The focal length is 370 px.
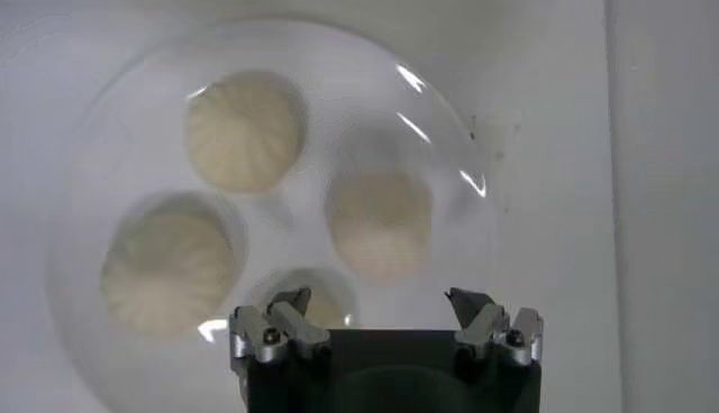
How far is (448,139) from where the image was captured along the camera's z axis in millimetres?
295

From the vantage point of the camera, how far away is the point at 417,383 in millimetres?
128

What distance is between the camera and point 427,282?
0.30 m

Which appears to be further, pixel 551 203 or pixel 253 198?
pixel 551 203

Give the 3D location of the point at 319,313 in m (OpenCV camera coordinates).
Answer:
(-0.034, 0.081, 0.282)

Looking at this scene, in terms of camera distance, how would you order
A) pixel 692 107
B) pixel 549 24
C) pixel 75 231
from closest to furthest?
pixel 75 231 < pixel 692 107 < pixel 549 24

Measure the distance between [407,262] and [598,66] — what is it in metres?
0.26

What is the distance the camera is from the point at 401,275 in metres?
0.30

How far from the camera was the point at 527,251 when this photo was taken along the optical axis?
32.4cm

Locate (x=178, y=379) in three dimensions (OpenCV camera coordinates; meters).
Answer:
(-0.131, 0.121, 0.257)

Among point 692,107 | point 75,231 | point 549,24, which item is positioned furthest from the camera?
point 549,24

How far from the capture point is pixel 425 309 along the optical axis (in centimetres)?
30.1

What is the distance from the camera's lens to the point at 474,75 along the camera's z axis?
320 millimetres

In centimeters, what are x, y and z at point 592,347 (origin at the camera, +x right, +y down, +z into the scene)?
(20.9, 12.7, 33.3)

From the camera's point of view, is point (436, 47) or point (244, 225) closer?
point (244, 225)

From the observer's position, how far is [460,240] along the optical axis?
12.06 inches

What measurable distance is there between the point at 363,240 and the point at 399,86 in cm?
12.3

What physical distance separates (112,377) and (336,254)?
0.563 ft

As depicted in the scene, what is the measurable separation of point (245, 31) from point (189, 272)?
6.97 inches

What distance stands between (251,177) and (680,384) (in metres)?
0.36

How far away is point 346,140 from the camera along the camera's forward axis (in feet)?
0.96

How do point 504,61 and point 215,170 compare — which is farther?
point 504,61

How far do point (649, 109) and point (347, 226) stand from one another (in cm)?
27.9
